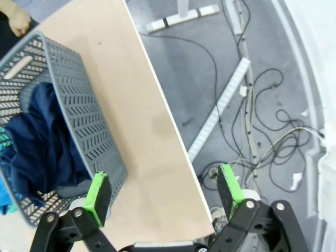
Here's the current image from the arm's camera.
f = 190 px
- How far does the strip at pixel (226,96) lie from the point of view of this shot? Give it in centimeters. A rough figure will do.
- 117 centimeters
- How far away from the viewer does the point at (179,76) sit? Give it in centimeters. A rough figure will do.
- 119 centimeters
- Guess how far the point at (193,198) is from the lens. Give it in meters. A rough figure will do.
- 0.36 meters
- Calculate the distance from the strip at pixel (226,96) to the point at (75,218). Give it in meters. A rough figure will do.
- 1.19 meters
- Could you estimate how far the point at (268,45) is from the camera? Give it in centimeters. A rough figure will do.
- 109 centimeters
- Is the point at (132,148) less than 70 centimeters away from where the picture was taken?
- yes
